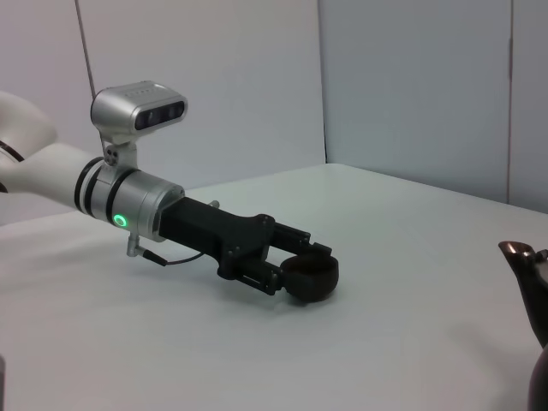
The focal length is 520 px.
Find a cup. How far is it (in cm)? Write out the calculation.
Pixel: (313, 278)
Endpoints: (284, 282), (338, 272)
Apparent size = sqrt((338 - 284)^2 + (282 - 272)^2) = 55 px
Actual size: about 4.7 cm
Distance = focal length * actual size / apparent size = 520 * 4.7 / 55 = 44.4 cm
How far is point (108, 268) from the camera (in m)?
0.555
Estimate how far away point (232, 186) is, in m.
0.878
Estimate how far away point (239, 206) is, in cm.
75.1
